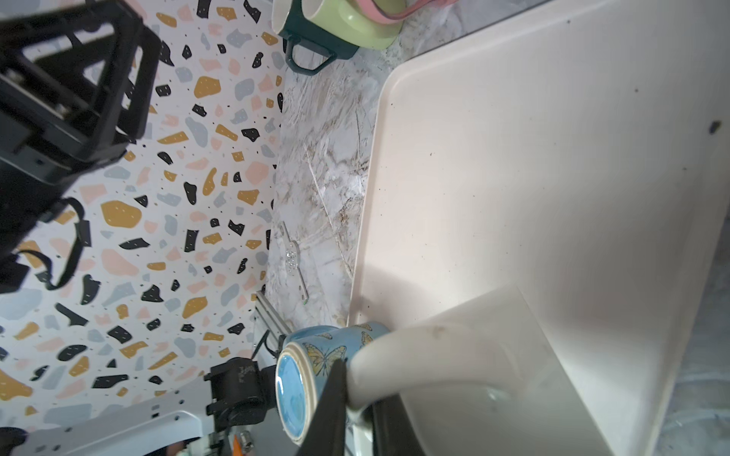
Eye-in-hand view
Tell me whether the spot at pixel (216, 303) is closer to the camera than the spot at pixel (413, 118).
No
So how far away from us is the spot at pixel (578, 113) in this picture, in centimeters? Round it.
About 17 centimetres
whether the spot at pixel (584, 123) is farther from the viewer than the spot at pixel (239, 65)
No
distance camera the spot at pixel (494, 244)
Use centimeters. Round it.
About 21 centimetres
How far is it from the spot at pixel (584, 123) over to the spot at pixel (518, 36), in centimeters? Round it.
About 9 centimetres
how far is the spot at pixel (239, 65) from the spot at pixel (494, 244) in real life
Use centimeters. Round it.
About 70 centimetres
